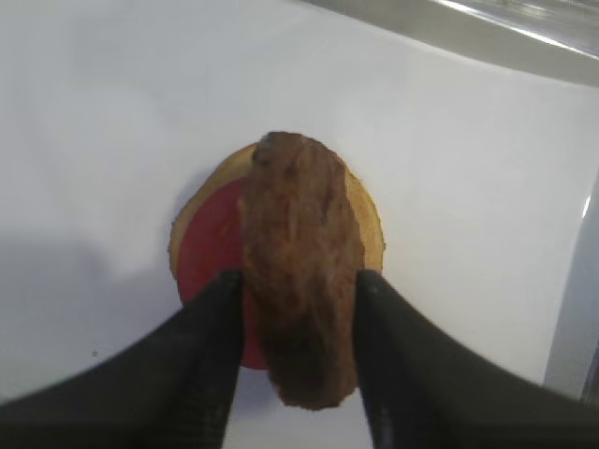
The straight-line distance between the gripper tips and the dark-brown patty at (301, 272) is 0.6 in.
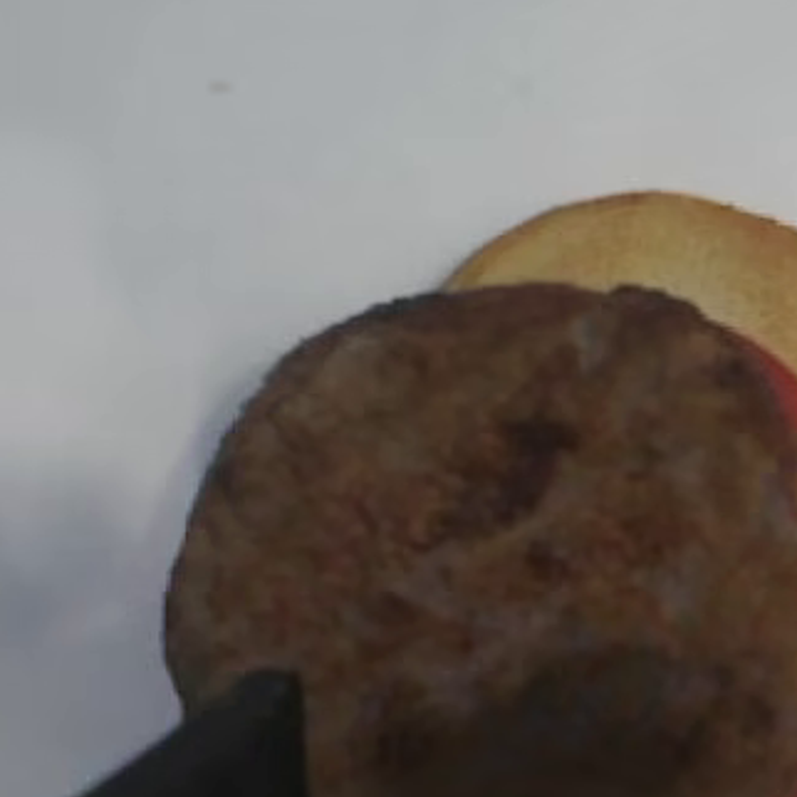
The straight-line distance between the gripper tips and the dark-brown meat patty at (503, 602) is 1.5 in.
